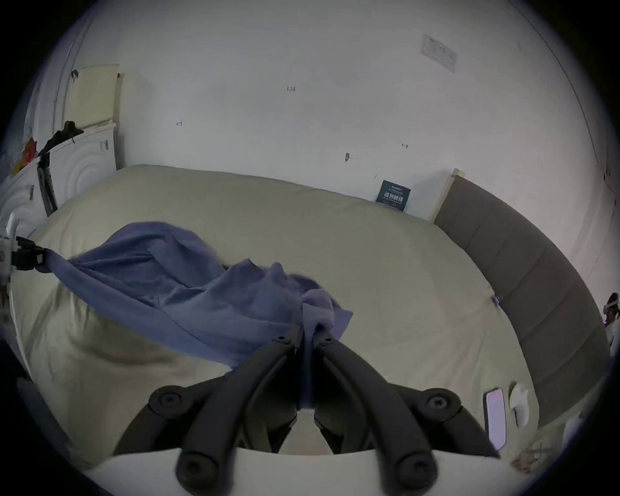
Q1. I'd like the distance from the camera to the surface at (x=427, y=375). Tell me briefly.
A1. Somewhere near 8.7 inches.

Q2. Is the surface at (x=459, y=325) more in the foreground than the surface at (x=467, y=280)? Write 1 for yes and 0 for no.
A2. 1

Q3. Distance of the surface at (x=262, y=252) from camera < 30 inches? Write 1 for yes and 0 for no.
A3. 1

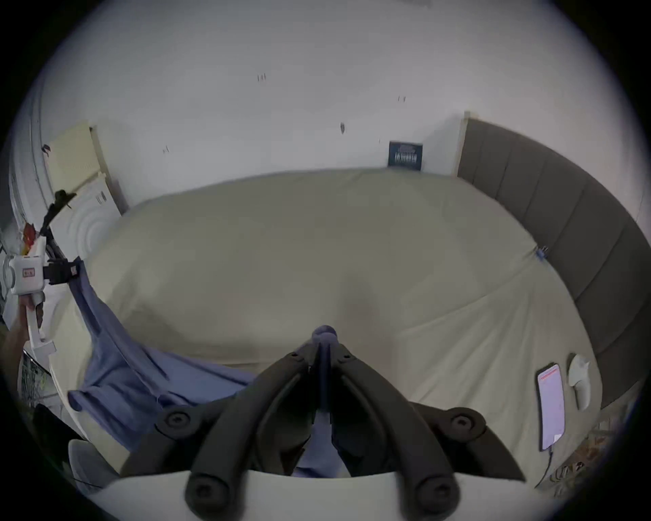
Q4. I'd like the distance from the camera to the surface at (x=440, y=389). Tell me briefly.
A4. Somewhere near 8.3 inches.

Q5. Is the surface at (x=258, y=315) more in the foreground than the surface at (x=303, y=116)? Write 1 for yes and 0 for no.
A5. 1

Q6. Distance of the surface at (x=371, y=170) from camera < 60 inches? Write 1 for yes and 0 for no.
A6. 1

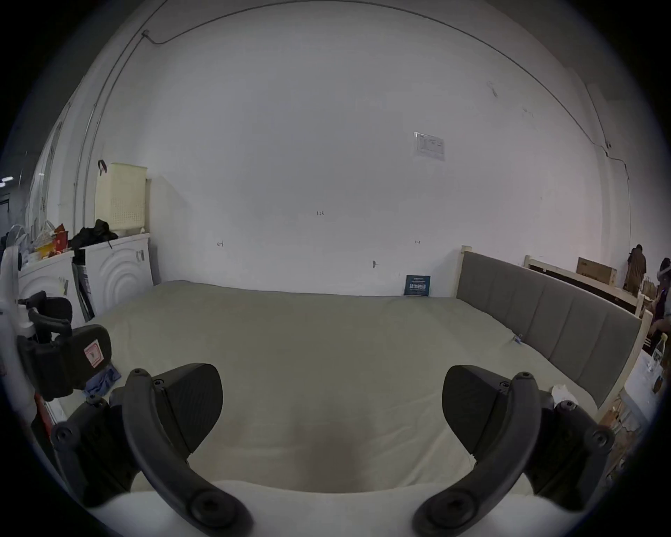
Q7. I'd like the distance from the camera to the surface at (x=417, y=228). Tell me briefly.
A7. Somewhere near 44.7 inches.

Q8. Is the surface at (x=434, y=312) more in the foreground than the surface at (x=390, y=293)? Write 1 for yes and 0 for no.
A8. 1

Q9. Distance of the surface at (x=369, y=187) from camera < 80 inches? Write 1 for yes and 0 for no.
A9. 1

